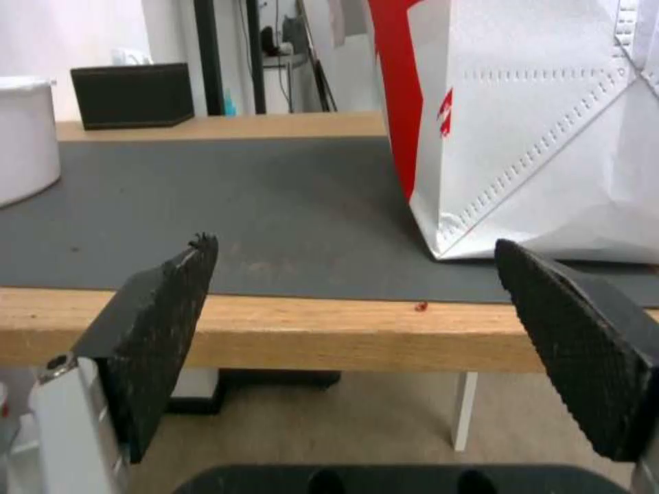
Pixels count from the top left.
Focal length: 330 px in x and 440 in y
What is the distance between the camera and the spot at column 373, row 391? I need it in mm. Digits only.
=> 1219
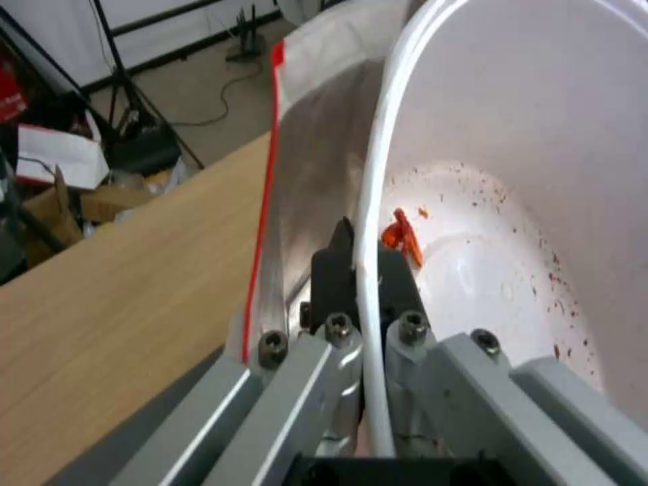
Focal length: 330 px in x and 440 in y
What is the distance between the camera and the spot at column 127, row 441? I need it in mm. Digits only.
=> 336
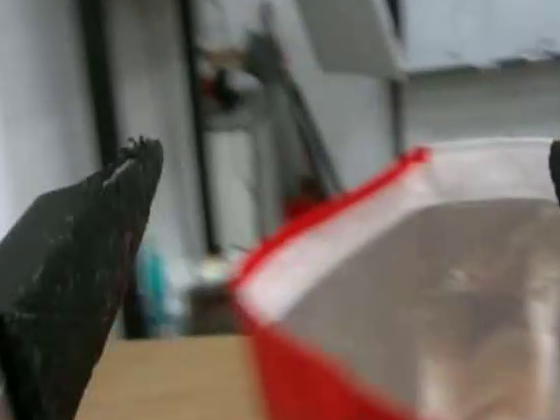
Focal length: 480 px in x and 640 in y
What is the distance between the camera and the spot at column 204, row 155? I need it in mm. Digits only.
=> 1427
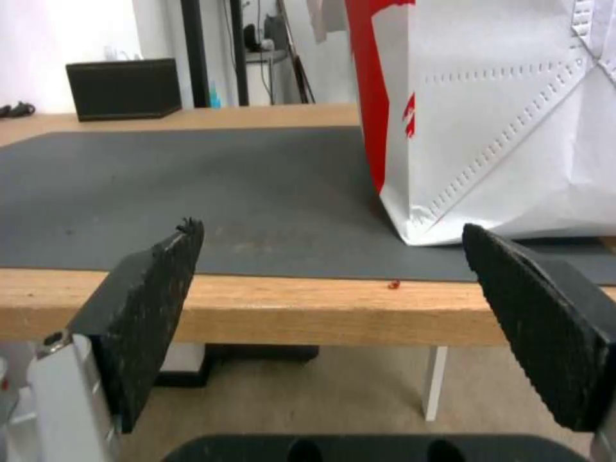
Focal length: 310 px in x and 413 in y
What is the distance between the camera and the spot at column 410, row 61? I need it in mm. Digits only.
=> 211
